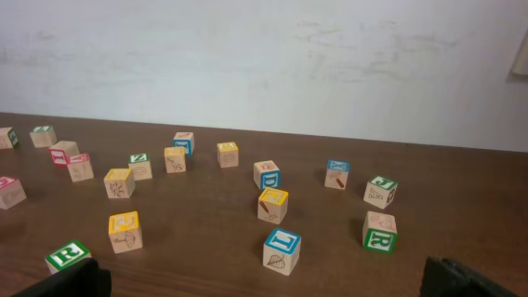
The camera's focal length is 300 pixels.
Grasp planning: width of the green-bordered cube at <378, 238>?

3.6 cm, roughly.

